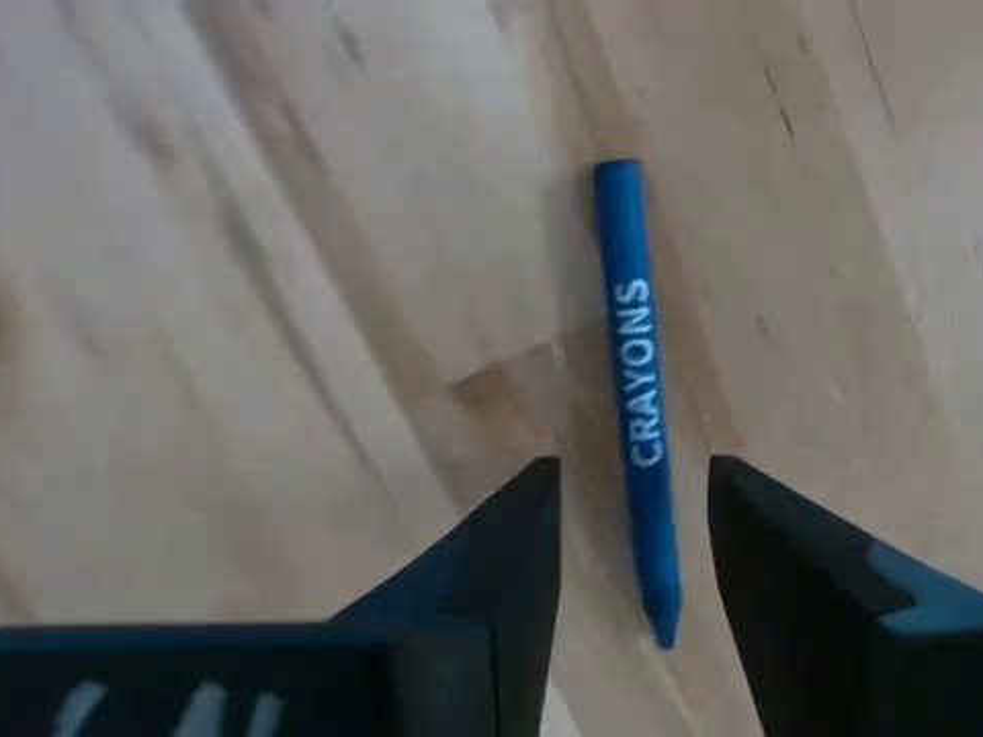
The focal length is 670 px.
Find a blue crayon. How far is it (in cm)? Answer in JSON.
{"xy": [633, 455], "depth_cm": 11.4}
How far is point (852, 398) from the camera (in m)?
0.116
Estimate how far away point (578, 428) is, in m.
0.119
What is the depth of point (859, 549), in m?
0.073
